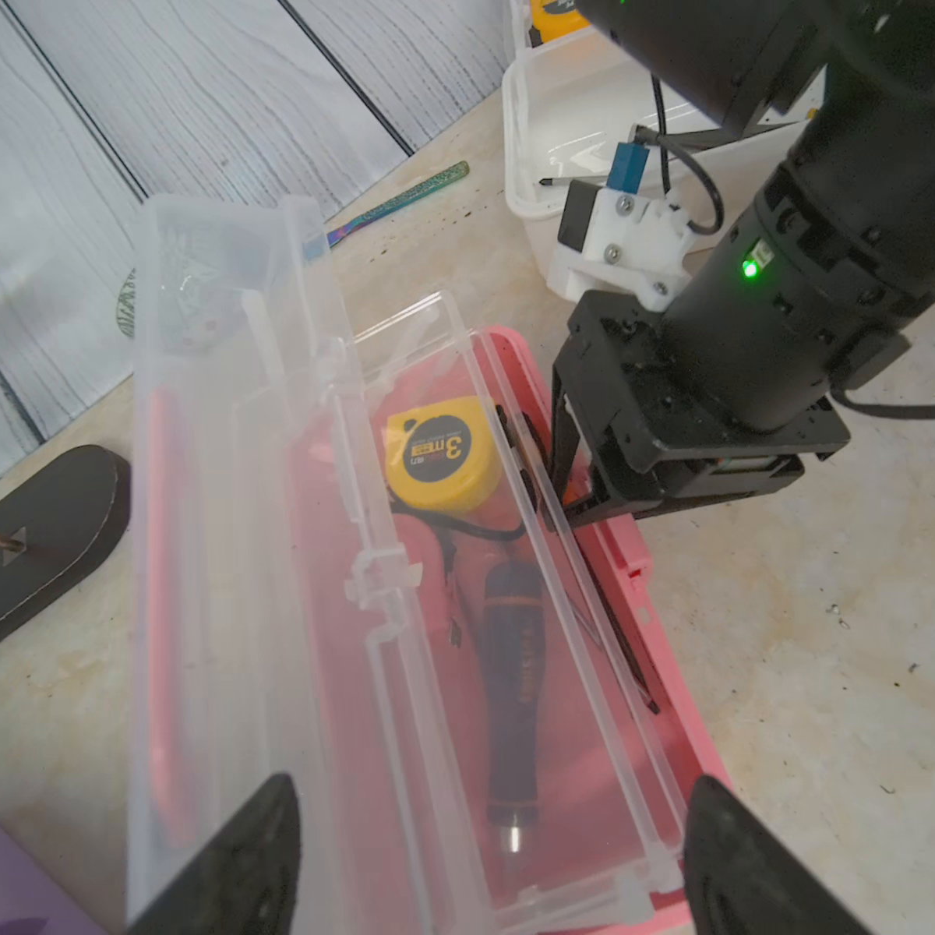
the yellow tape measure at <449, 459> lateral position vs fingertips	Left by 1.0 cm.
the yellow tape measure at <449, 459> forward separation from the fingertips along the tool axis	16.2 cm.
